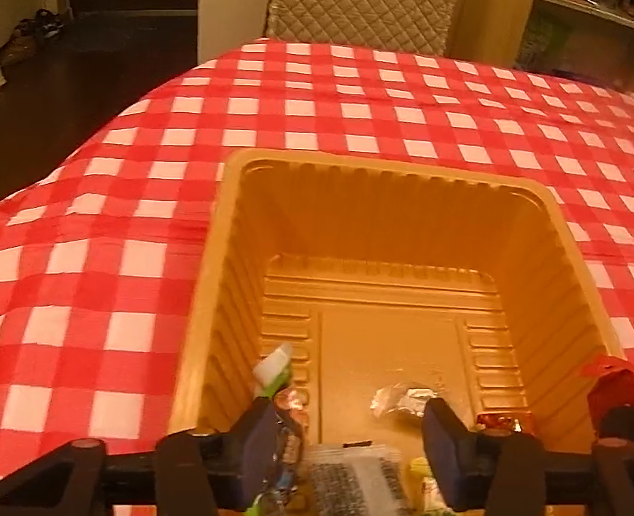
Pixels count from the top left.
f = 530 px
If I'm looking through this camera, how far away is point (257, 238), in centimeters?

About 32.6 cm.

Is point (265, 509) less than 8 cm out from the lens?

No

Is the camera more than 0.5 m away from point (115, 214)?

No

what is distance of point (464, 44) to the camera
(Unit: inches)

It's 52.0 in away.

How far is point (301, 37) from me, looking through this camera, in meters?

Approximately 1.165 m.

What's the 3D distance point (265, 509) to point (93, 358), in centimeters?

Just about 14.6 cm.

